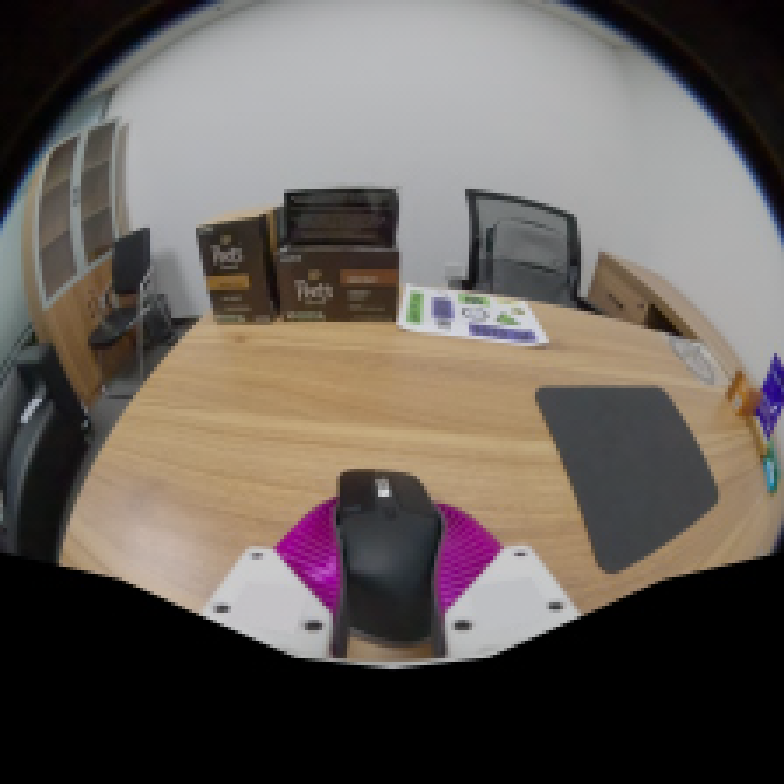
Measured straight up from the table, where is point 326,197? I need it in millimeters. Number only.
158
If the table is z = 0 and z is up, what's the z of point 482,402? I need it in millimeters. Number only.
0
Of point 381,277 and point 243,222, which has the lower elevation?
point 381,277
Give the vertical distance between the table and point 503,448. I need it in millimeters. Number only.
0
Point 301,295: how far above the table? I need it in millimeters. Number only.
39
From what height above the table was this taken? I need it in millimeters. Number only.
198
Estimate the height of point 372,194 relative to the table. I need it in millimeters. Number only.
161
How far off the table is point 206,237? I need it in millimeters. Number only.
131
